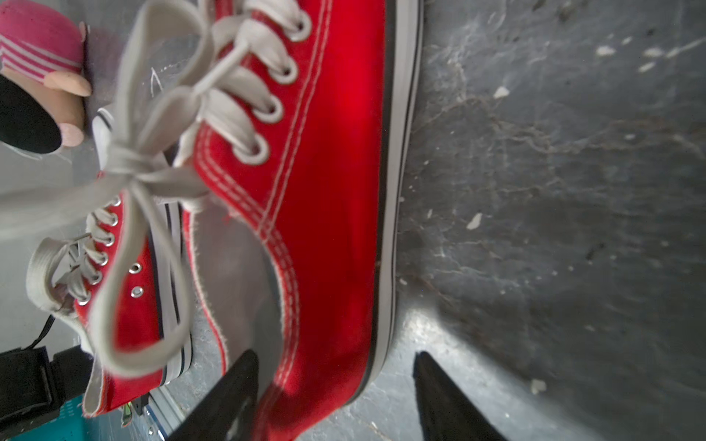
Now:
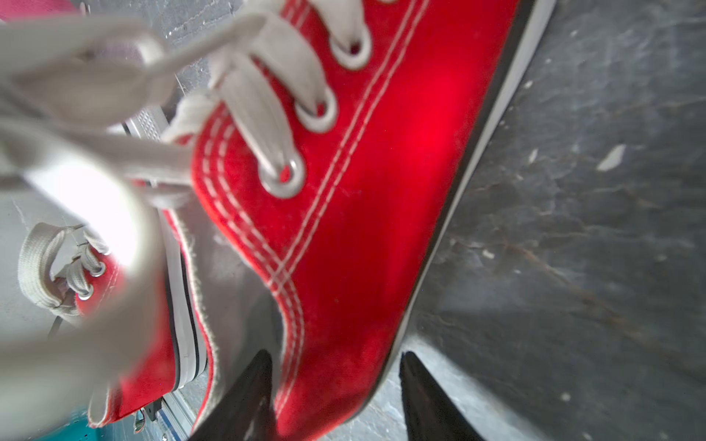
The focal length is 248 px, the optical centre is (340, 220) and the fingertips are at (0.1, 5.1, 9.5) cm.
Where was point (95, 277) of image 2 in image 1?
[92, 284]
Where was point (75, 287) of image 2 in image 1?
[74, 293]
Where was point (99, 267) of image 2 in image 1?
[96, 276]
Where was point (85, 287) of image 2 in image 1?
[83, 293]
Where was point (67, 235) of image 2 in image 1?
[68, 247]
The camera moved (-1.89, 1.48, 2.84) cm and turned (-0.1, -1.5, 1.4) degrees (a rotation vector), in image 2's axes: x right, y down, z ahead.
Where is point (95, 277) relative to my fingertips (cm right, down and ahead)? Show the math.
In image 1: (92, 284)
Lens distortion: small
Corrected for the turn = (92, 284) rotated by (0.1, 1.5, -1.4) degrees = (106, 288)
Disparity in x = 106 - 95 = 11 px
Pixels from centre = 106 - 340 = -234 px
Depth = (focal length * move right - pixels from centre * move ahead) / disparity = (248 * (-1.89) - (-234) * 2.84) / 11 = (-468.72 - (-664.56)) / 11 = 195.84 / 11 = 17.8 cm
Right of the camera ~ -17.6 cm
Down from the camera ~ 3.8 cm
From the fingertips = (right, down, depth) - fingertips = (-17.6, 3.8, 17.8) - (0.1, 5.1, 9.5) = (-17.7, -1.3, 8.3) cm
Is that point where the fingertips would close? no
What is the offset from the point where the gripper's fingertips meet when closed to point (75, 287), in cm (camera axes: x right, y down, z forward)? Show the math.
In image 1: (74, 293)
Lens distortion: small
Corrected for the turn = (74, 293) rotated by (0.1, 1.5, -1.4) degrees = (89, 297)
Disparity in x = 89 - 75 = 14 px
Pixels from centre = 89 - 340 = -251 px
Depth = (focal length * move right - pixels from centre * move ahead) / disparity = (248 * (-1.89) - (-251) * 2.84) / 14 = (-468.72 - (-712.84)) / 14 = 244.12 / 14 = 17.4 cm
Right of the camera ~ -18.7 cm
Down from the camera ~ 4.4 cm
From the fingertips = (right, down, depth) - fingertips = (-18.7, 4.4, 17.4) - (0.1, 5.1, 9.5) = (-18.8, -0.7, 7.9) cm
Is that point where the fingertips would close? no
